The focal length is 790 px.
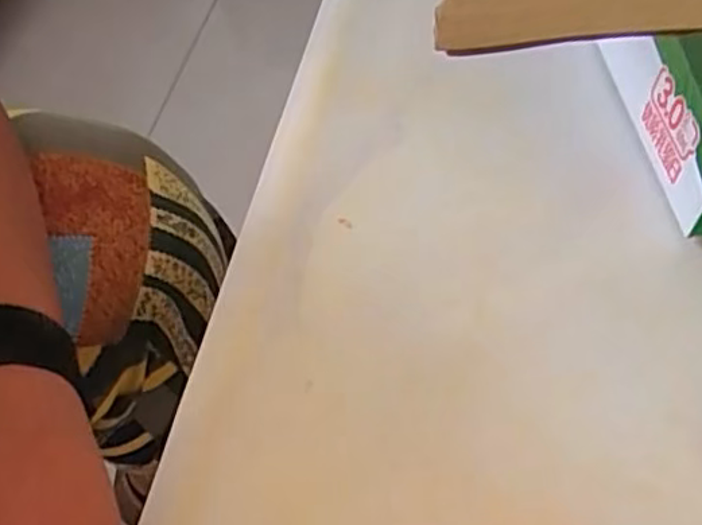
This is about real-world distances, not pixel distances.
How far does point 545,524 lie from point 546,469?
0.74 inches

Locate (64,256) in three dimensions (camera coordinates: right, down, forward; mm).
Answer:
(-113, -3, 305)

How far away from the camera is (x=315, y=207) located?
340mm

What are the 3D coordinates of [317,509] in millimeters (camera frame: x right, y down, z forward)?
(-12, 83, 268)

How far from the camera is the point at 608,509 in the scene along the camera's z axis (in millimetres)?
272

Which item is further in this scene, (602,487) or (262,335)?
(262,335)

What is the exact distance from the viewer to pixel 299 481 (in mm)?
273

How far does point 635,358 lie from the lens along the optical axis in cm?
30.2

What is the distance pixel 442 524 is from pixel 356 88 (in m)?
0.211

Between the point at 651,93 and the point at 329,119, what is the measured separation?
5.56 inches

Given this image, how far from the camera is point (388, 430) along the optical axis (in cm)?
28.5

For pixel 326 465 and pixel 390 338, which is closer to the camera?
pixel 326 465

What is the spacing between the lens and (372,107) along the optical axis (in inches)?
14.84

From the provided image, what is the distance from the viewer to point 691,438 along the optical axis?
0.932ft

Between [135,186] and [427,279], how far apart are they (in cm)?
12.7

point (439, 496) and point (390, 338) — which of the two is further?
point (390, 338)

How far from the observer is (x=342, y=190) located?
0.345 metres

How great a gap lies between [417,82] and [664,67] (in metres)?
0.116

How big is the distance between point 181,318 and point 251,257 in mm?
64

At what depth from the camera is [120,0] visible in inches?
47.01

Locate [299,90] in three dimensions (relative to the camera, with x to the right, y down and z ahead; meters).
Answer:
(-0.025, -0.083, 0.375)
